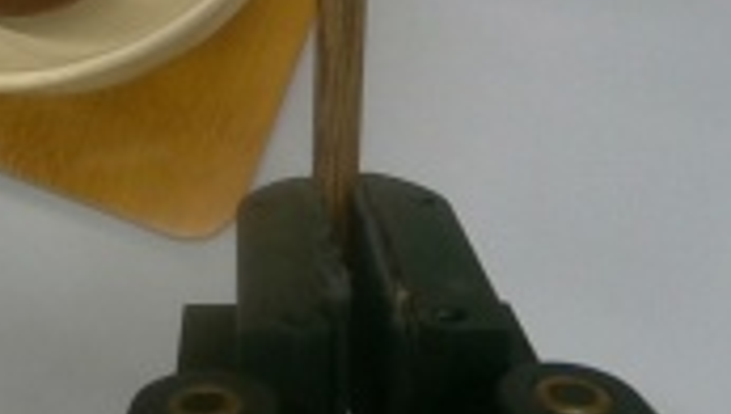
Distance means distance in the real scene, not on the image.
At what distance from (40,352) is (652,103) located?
0.161m

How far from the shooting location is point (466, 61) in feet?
0.755

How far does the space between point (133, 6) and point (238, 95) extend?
3.3 centimetres

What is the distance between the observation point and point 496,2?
0.232 metres

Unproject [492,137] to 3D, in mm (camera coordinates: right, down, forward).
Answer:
(30, -17, 229)

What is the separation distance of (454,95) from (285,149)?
0.143 ft

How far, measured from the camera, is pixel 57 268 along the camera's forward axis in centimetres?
22.0

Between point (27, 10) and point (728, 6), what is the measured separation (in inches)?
6.62

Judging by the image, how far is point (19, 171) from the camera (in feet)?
0.716

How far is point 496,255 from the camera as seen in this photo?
0.743 ft

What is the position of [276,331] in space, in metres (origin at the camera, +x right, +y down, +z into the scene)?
(-0.008, 0.011, 0.079)

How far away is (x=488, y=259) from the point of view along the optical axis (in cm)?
22.6

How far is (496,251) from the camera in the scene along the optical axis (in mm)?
226

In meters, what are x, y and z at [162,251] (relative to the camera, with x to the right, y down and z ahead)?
(-0.050, 0.011, 0.222)

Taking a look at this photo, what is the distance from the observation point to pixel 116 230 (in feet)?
0.727

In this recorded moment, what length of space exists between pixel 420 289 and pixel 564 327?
15.0cm

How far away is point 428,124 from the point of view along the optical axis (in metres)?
0.228

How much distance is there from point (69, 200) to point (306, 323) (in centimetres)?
15.8
